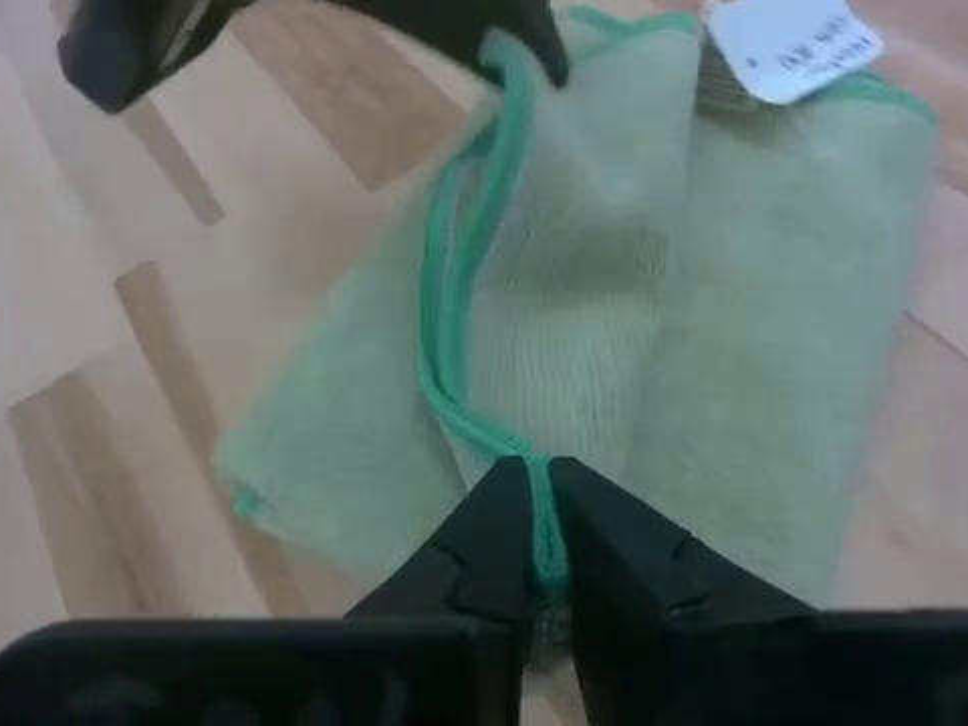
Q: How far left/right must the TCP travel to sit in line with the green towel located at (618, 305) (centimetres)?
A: Right: 2.4 cm
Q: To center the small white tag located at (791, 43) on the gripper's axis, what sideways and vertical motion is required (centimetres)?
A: Right: 8.2 cm and up: 7.8 cm
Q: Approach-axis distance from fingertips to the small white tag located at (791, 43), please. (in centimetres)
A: Approx. 11.6 cm
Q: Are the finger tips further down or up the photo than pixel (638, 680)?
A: Up
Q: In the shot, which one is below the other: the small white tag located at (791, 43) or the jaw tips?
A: The jaw tips
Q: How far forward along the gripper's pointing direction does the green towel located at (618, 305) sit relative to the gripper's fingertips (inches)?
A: Approx. 2.2 in
